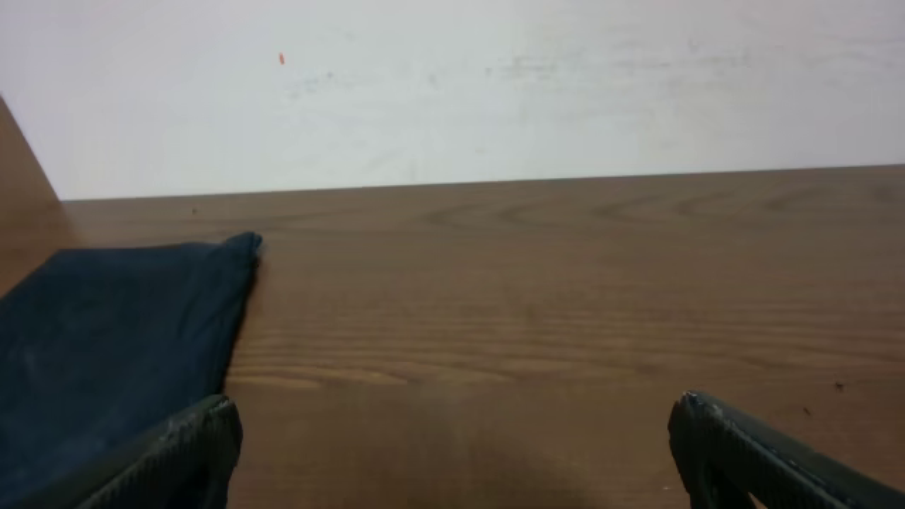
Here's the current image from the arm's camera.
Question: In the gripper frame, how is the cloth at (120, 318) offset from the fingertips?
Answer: left by 27.4 cm / down by 13.8 cm / forward by 23.9 cm

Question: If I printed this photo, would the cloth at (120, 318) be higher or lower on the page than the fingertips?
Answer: higher

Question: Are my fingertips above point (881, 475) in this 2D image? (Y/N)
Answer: Y

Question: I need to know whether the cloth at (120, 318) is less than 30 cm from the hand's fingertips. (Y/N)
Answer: N

